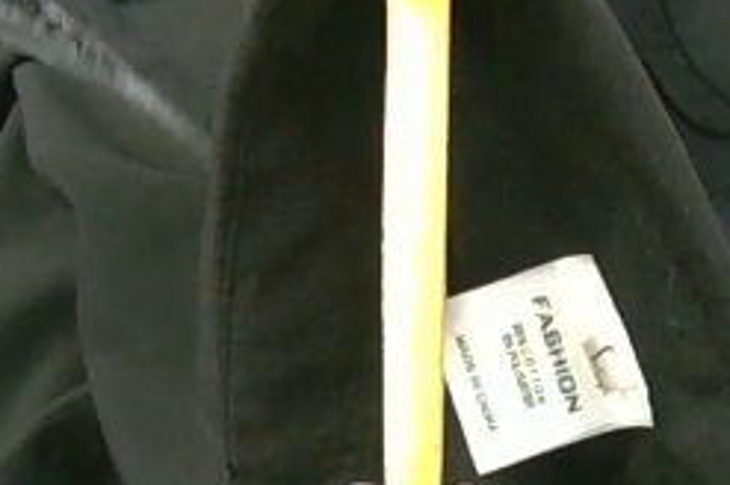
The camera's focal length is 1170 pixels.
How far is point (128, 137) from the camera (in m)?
0.321
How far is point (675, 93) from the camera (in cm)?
30.9
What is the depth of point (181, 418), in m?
0.287
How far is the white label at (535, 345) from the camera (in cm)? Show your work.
True size ≈ 2.9 cm
Edges: (514, 276), (566, 446)
Apparent size = √((566 - 514)² + (446 - 276)²) = 178 px
Depth = focal length × true size / apparent size = 1170 × 2.9 / 178 = 19.1 cm
